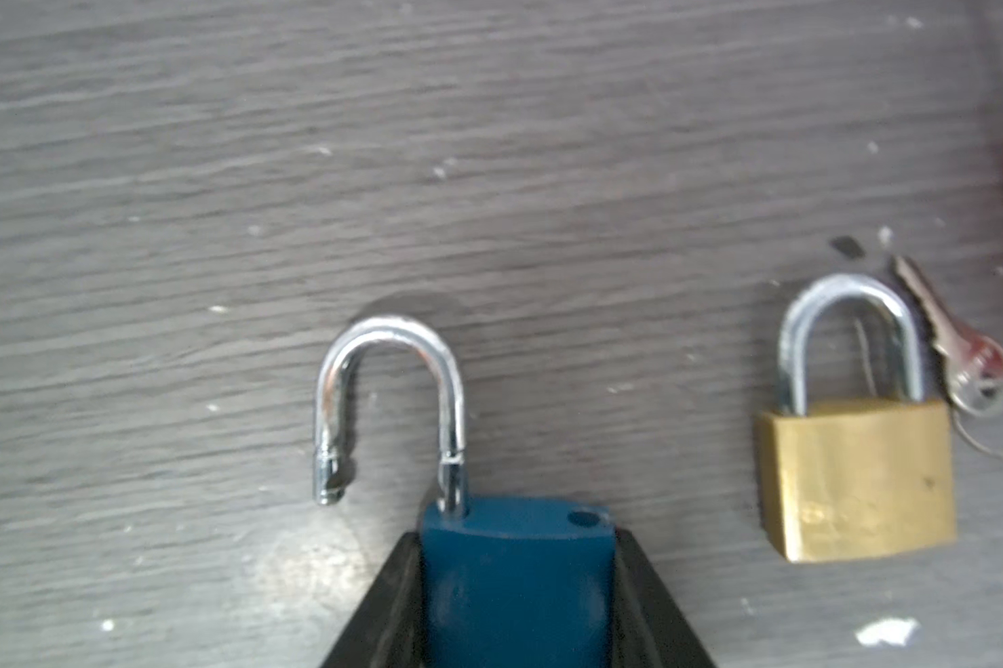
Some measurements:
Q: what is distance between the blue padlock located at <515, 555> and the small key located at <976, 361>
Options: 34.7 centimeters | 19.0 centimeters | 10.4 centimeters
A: 10.4 centimeters
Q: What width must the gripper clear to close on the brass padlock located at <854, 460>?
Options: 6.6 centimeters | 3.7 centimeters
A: 3.7 centimeters
